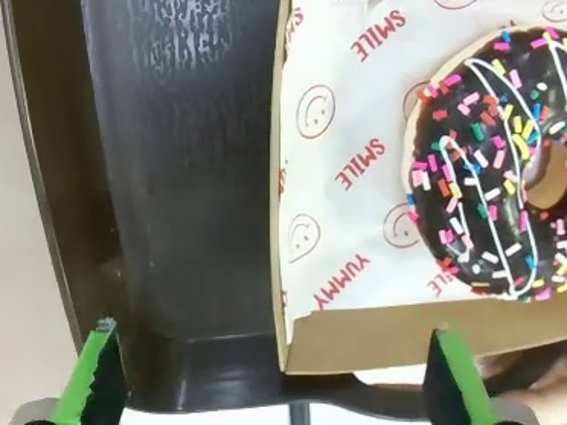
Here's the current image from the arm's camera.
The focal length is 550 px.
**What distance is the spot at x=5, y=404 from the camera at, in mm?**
472 mm

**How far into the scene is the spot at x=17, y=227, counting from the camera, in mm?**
407 mm

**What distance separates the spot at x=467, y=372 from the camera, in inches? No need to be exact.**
5 in

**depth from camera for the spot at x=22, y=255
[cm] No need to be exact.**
42 cm

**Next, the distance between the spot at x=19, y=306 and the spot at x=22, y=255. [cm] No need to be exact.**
5 cm

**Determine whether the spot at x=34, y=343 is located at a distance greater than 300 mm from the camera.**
yes

